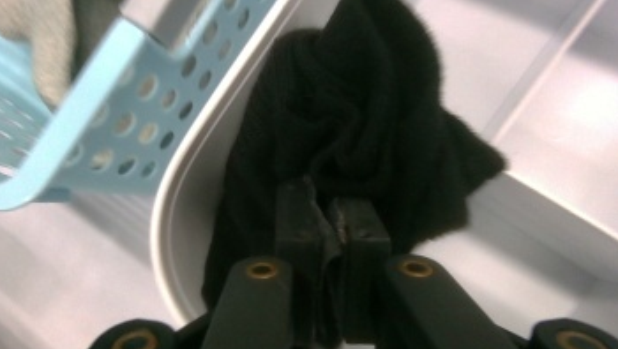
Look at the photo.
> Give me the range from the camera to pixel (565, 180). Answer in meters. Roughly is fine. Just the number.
0.15
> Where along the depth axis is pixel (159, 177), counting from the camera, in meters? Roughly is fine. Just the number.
0.17
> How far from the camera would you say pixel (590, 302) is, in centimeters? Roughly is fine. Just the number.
14
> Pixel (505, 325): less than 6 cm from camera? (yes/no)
no
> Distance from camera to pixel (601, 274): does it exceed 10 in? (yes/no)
no
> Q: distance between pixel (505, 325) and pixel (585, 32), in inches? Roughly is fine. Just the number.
5
